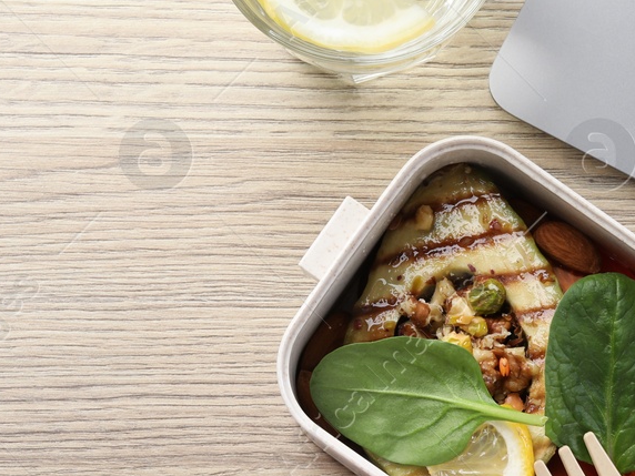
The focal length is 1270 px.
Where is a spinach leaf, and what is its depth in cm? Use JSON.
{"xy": [407, 397], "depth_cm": 33.6}
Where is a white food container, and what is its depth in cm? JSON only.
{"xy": [621, 242], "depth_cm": 34.1}
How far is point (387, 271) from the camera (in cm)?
35.2
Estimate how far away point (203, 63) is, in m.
0.37
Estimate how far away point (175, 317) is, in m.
0.37
